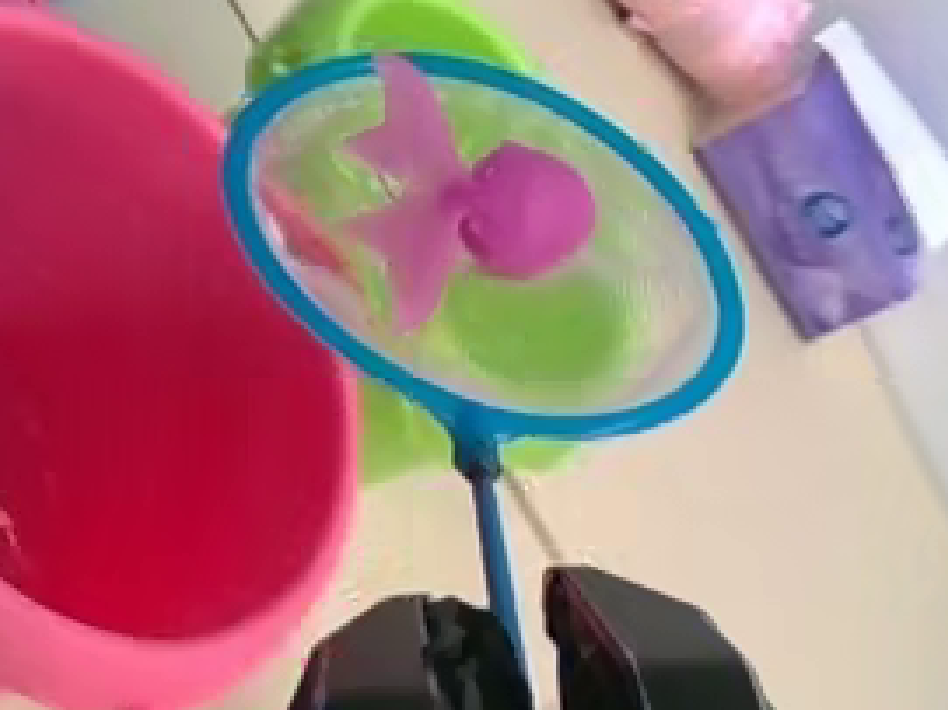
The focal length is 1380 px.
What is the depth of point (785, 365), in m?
0.60
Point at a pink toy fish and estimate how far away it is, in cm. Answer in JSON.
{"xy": [519, 211], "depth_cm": 20.1}
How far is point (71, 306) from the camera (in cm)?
25.1
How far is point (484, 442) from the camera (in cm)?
18.7
